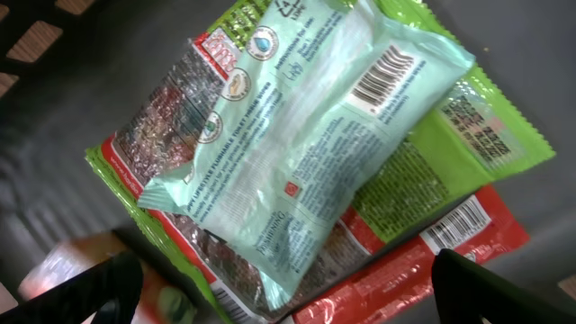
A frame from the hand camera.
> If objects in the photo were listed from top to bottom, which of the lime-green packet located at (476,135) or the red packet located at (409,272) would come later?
The red packet.
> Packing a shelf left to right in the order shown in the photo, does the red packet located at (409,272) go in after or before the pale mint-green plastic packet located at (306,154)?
After.
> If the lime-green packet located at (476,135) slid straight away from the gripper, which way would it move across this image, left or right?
Right.
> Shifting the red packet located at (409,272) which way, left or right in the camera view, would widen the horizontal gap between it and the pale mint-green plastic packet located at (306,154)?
Right.
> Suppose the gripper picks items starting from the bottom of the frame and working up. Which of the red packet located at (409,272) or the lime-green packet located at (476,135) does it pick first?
The red packet.
